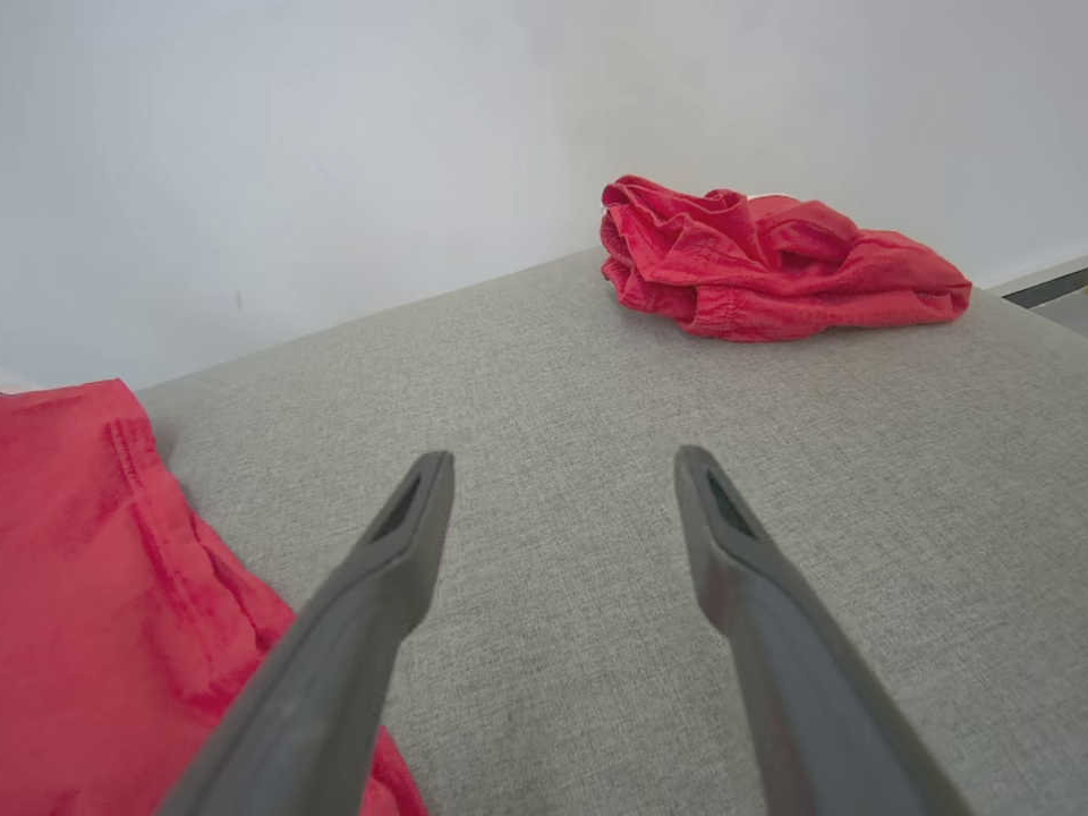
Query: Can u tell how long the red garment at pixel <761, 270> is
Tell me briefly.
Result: Roughly 7.4 inches at its longest.
